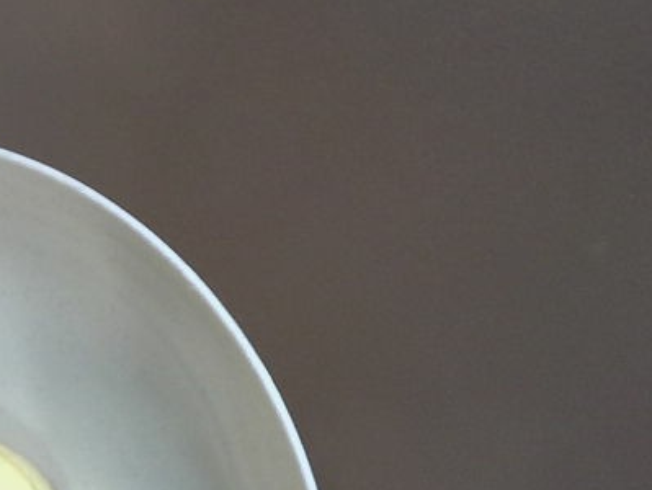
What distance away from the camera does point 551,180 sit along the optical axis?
0.739ft

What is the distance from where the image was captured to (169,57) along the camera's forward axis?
10.18 inches

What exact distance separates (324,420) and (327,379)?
0.51 inches

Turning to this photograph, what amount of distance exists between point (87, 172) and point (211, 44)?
0.065 metres

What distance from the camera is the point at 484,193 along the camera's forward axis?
0.756ft

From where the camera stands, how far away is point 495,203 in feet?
0.753

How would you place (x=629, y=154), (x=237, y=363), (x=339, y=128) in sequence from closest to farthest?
(x=237, y=363), (x=629, y=154), (x=339, y=128)

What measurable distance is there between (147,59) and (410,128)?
3.82 inches

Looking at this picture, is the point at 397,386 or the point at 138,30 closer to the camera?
the point at 397,386

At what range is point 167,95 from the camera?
25.9cm

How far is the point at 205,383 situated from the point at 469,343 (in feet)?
0.297

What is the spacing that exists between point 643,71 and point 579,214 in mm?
44

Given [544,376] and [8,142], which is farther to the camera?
[8,142]

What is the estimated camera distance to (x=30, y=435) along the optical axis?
0.186 meters

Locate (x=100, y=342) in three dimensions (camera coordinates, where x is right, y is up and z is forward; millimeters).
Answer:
(-54, -24, 180)

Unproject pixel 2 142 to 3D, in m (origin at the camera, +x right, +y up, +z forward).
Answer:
(-0.122, 0.039, 0.276)

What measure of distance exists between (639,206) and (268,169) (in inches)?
4.38

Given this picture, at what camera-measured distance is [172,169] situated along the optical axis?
25.8cm

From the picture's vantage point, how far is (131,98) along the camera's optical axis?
262 millimetres

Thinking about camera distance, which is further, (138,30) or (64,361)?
(138,30)

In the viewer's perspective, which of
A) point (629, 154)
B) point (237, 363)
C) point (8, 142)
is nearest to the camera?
point (237, 363)

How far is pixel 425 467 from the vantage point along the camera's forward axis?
234 mm

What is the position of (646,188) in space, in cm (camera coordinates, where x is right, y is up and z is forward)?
(8.9, 1.6, 21.9)
